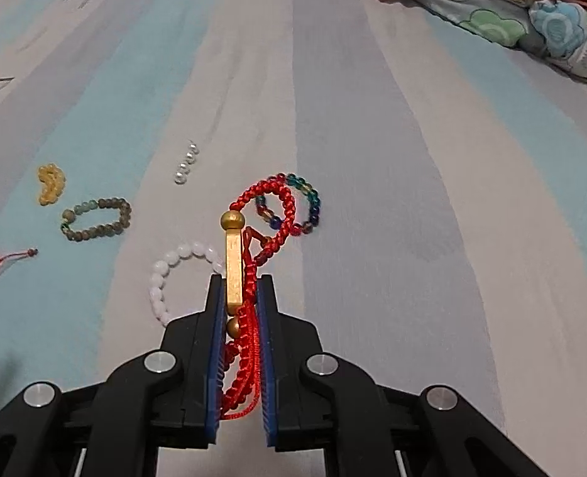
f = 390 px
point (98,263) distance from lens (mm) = 289
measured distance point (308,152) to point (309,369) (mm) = 334
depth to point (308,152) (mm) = 390
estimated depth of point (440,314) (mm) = 286
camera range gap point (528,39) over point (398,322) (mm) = 334
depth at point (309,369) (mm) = 76
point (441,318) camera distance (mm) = 284
